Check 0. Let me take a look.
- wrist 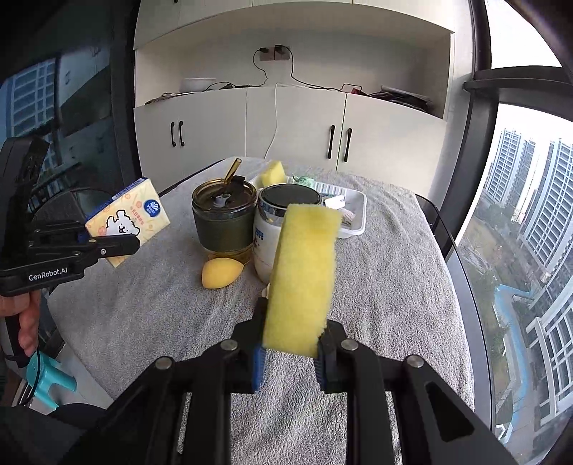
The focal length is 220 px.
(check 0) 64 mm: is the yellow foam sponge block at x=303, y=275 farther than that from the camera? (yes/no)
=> Yes.
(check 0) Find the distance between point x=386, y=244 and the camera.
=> 386 mm.
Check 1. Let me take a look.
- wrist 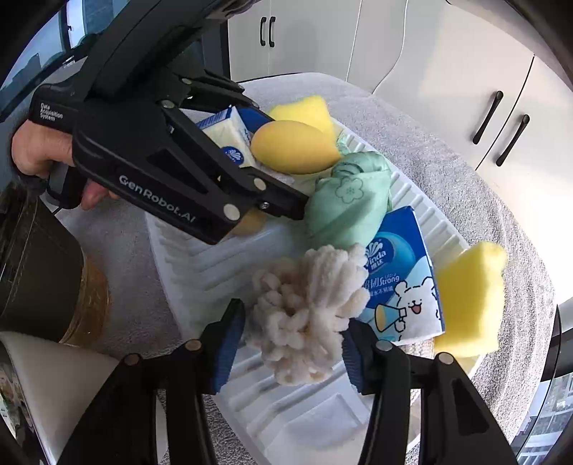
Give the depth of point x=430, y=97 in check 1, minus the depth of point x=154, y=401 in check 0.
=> 240 mm.
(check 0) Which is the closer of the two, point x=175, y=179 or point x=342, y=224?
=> Point x=342, y=224.
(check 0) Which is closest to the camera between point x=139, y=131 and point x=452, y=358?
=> Point x=452, y=358.
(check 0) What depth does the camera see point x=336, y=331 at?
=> 87 mm.
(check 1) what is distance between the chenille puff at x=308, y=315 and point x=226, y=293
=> 63 mm.
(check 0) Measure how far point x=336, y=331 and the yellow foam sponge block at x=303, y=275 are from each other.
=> 29 mm.
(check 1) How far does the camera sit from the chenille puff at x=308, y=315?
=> 93 mm.
